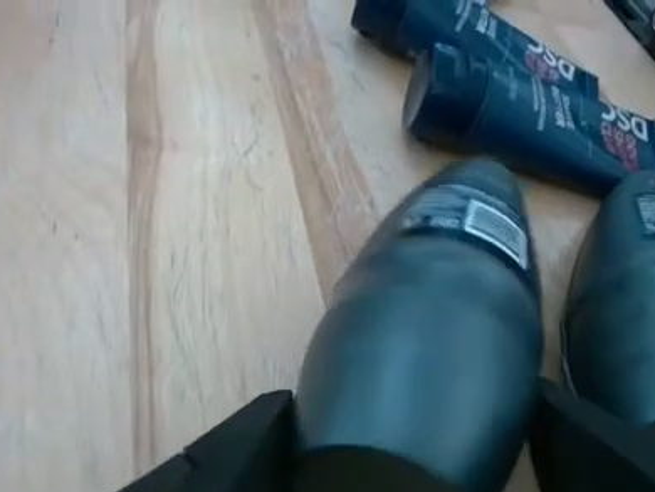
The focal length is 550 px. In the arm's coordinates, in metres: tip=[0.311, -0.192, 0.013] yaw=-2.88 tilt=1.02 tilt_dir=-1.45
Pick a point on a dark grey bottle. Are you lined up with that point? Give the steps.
Dark grey bottle: at (427, 346)
Going straight down, the gripper lands at: (412, 402)
Error right in the image ≈ -0.004 m
Error up in the image ≈ -0.001 m
Image right, in the arm's axes = (cos(yaw), sin(yaw)) = (cos(-2.88), sin(-2.88)) = (-0.966, -0.259)
Image up, in the arm's axes = (-sin(yaw), cos(yaw)) = (0.259, -0.966)
Move = error right × image right + error up × image up = -0.004 × (-0.966, -0.259) + (-0.001) × (0.259, -0.966) = (0.004, 0.002) m
Target = tip + move = (0.311, -0.192) + (0.004, 0.002) = (0.315, -0.190) m
Distance to move = √(0.004² + 0.002²) = 0.004 m
Lined up (within 0.02 m)? 0.004 < 0.02, so yes
